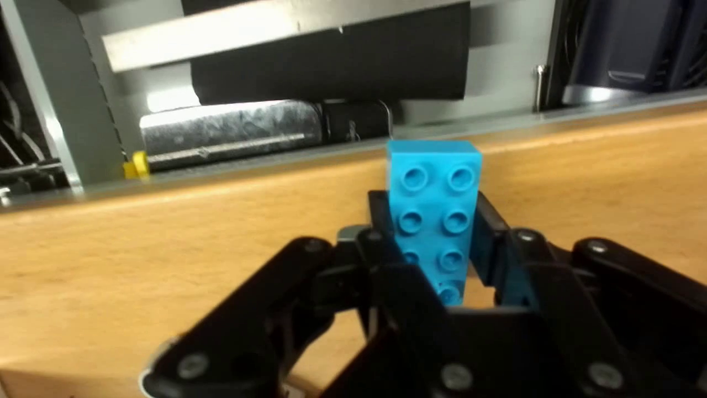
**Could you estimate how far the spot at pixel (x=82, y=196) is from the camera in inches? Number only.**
9

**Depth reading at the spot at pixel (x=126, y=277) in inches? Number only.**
9

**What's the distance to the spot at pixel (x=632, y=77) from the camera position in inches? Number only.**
13

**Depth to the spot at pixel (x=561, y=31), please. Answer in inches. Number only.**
14

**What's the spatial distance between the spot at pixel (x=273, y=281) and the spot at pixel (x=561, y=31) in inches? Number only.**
14

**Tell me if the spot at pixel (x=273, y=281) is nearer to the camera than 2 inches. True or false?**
false

